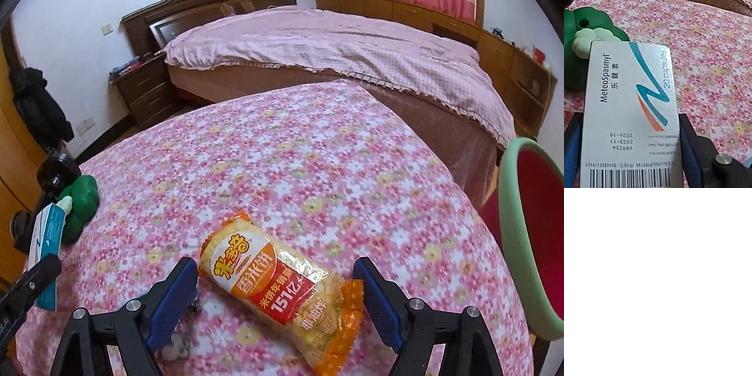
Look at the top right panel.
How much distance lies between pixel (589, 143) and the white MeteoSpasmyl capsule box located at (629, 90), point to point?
Roughly 3.4 centimetres.
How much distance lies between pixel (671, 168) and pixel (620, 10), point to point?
Roughly 20.5 centimetres.
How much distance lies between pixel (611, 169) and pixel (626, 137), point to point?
Roughly 1.7 centimetres.
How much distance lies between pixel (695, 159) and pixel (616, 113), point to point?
Roughly 4.4 centimetres.
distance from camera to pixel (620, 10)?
Roughly 24.4 centimetres.
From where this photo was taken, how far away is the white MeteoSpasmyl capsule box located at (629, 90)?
Roughly 11.2 centimetres.
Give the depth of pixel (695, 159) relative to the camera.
Roughly 8.6 centimetres.
